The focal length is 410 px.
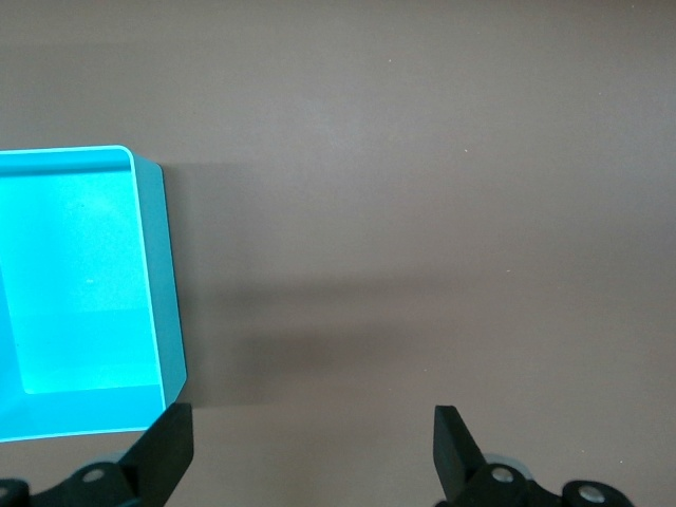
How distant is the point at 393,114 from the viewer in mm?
515

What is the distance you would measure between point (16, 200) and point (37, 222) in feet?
0.114

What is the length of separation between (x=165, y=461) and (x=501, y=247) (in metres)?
0.508

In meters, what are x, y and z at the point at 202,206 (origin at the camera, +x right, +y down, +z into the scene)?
(-0.178, -0.066, 0.522)

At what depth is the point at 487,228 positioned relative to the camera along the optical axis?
1.787 ft

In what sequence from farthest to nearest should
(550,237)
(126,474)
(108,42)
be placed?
(550,237)
(108,42)
(126,474)

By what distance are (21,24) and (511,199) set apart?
2.080 feet

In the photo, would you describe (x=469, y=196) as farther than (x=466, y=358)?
No

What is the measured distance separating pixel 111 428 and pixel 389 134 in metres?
0.475

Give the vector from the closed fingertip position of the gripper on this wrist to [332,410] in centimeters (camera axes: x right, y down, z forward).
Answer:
(-0.3, 15.3, 41.3)

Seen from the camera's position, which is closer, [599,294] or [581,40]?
[581,40]

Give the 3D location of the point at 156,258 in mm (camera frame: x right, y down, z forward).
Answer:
(-213, 0, 472)

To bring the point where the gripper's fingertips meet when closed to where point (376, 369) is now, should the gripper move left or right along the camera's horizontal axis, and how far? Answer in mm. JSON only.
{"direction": "right", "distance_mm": 59}

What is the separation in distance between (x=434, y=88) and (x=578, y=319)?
14.75 inches

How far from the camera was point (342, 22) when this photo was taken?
494mm

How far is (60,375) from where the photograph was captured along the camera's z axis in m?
0.540

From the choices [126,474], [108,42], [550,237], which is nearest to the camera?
[126,474]

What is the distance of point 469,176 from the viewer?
532 mm

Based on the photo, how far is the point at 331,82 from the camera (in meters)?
0.505

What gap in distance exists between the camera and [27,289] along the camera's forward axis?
52.0 cm

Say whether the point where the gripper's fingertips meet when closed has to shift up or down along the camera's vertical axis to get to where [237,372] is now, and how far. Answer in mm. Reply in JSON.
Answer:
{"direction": "down", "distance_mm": 95}

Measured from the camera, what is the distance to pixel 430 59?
0.506 m

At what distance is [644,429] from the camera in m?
0.606

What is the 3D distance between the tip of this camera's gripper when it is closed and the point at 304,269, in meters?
0.383

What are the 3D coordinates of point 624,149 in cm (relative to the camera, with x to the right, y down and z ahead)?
(37.4, -14.4, 53.6)

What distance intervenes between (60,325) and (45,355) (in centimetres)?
4.7

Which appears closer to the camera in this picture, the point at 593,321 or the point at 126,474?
the point at 126,474
